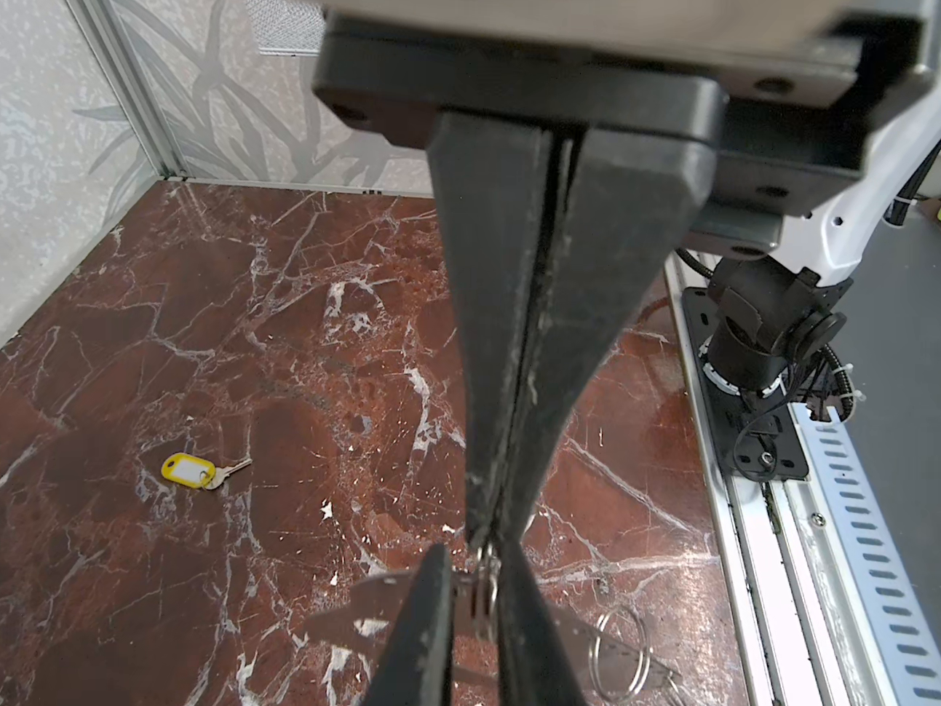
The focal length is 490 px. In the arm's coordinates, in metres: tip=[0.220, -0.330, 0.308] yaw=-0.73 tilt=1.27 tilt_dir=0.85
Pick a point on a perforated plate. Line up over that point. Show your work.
Perforated plate: at (922, 683)
Where the gripper would land: below the image
Error right in the image ≈ 0.284 m
Error up in the image ≈ 0.026 m
Image right, in the arm's axes = (cos(yaw), sin(yaw)) = (cos(-0.73), sin(-0.73)) = (0.745, -0.667)
Image up, in the arm's axes = (-sin(yaw), cos(yaw)) = (0.667, 0.745)
Move = error right × image right + error up × image up = 0.284 × (0.745, -0.667) + 0.026 × (0.667, 0.745) = (0.229, -0.170) m
Goal = tip + move = (0.220, -0.330) + (0.229, -0.170) = (0.449, -0.500) m
Length of the move = √(0.229² + (-0.170)²) = 0.285 m
Already lined up (within 0.02 m)? 0.285 ≥ 0.02, so no
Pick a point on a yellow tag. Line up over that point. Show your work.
Yellow tag: at (189, 472)
Where the gripper would land: below the image
Error right in the image ≈ -0.252 m
Error up in the image ≈ 0.169 m
Image right, in the arm's axes = (cos(yaw), sin(yaw)) = (cos(-0.73), sin(-0.73)) = (0.745, -0.667)
Image up, in the arm's axes = (-sin(yaw), cos(yaw)) = (0.667, 0.745)
Move = error right × image right + error up × image up = -0.252 × (0.745, -0.667) + 0.169 × (0.667, 0.745) = (-0.075, 0.294) m
Goal = tip + move = (0.220, -0.330) + (-0.075, 0.294) = (0.145, -0.036) m
Length of the move = √((-0.075)² + 0.294²) = 0.303 m
Already lined up (within 0.02 m)? 0.303 ≥ 0.02, so no
